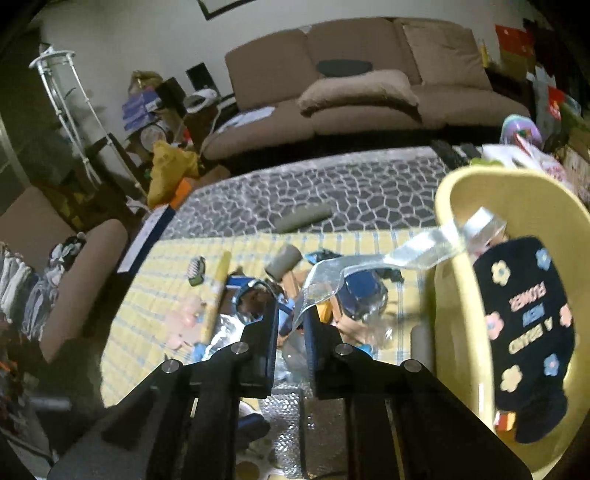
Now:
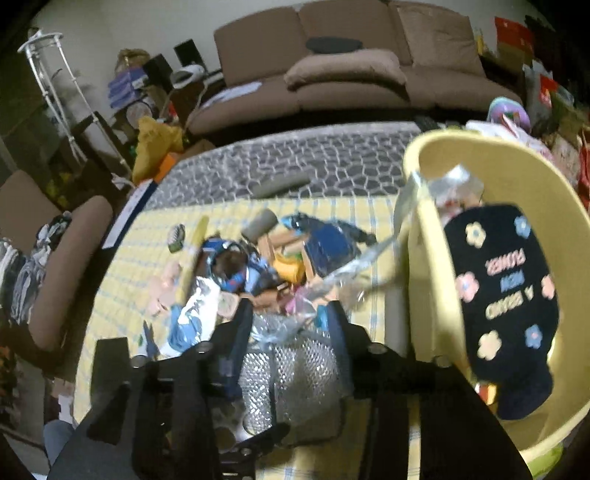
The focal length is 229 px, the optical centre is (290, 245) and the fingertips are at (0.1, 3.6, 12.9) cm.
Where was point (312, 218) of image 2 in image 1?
[336, 254]
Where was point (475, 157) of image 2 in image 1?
[499, 189]
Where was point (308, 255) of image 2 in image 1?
[335, 293]
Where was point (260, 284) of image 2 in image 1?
[288, 325]
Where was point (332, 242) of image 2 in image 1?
[359, 281]
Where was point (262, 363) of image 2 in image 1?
[291, 402]
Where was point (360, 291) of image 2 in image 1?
[388, 330]
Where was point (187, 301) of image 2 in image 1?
[212, 339]
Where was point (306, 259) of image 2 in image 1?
[332, 298]
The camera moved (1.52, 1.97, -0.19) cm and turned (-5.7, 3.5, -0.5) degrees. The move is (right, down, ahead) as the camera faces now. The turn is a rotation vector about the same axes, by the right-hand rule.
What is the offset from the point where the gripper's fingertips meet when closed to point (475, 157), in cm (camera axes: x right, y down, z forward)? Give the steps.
In image 1: (499, 189)
Lens distortion: too large to triangulate
Estimated depth ≈ 15.9 cm
Right of the camera ≈ 18.5 cm
Down from the camera ≈ -8.8 cm
From the fingertips = (right, down, depth) - fingertips = (18.5, -8.8, 15.9) - (0.1, 3.6, 12.9) = (18.4, -12.4, 3.0) cm
Between the fingers? no
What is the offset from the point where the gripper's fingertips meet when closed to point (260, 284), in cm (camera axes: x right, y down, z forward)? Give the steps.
In image 1: (288, 325)
Lens distortion: too large to triangulate
Estimated depth ≈ 24.8 cm
Right of the camera = (x - centre x) · depth / focal length = (260 - 290) · 24.8 / 229 = -3.2 cm
Down from the camera = (y - centre y) · depth / focal length = (284 - 245) · 24.8 / 229 = 4.2 cm
From the fingertips = (right, down, depth) - fingertips = (-3.2, 4.2, 24.8) - (0.1, 3.6, 12.9) = (-3.3, 0.6, 11.9) cm
Between the fingers? no
